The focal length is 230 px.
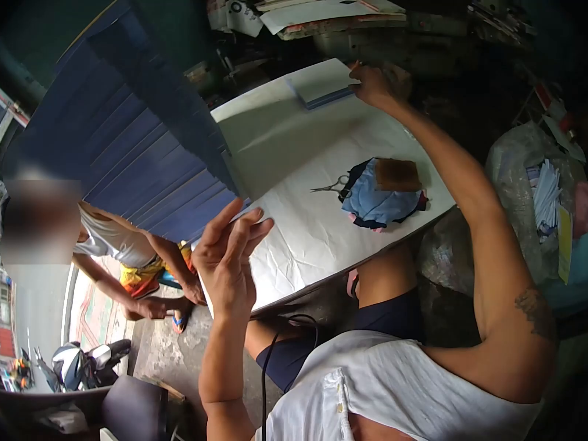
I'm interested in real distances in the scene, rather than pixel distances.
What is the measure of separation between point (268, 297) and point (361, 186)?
286 millimetres

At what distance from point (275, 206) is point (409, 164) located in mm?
296

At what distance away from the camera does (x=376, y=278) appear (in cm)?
47.6

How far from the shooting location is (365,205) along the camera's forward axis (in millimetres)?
423

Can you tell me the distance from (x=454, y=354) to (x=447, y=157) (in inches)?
11.24

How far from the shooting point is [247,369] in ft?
3.235

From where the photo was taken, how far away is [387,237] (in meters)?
0.403

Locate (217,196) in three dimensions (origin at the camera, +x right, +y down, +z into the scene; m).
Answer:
(-0.137, -0.044, 0.386)

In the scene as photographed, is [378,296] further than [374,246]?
Yes

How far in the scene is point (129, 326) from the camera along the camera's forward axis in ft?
5.660

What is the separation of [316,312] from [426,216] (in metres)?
0.850

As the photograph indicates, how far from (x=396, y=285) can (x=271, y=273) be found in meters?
0.281

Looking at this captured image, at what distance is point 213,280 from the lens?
239 mm

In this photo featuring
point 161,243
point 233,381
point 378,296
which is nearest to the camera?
point 233,381

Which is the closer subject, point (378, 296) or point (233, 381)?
point (233, 381)

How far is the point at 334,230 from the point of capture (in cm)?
42.7

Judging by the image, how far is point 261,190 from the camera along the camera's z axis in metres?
0.482

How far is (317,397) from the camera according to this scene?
0.730 ft

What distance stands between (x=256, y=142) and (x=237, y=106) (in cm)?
16.3

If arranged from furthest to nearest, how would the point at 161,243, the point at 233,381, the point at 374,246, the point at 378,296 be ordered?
the point at 161,243
the point at 378,296
the point at 374,246
the point at 233,381

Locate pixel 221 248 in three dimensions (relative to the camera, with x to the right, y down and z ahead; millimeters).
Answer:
(-86, 33, 259)

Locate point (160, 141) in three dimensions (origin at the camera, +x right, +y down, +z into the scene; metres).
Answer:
(-0.165, -0.099, 0.231)
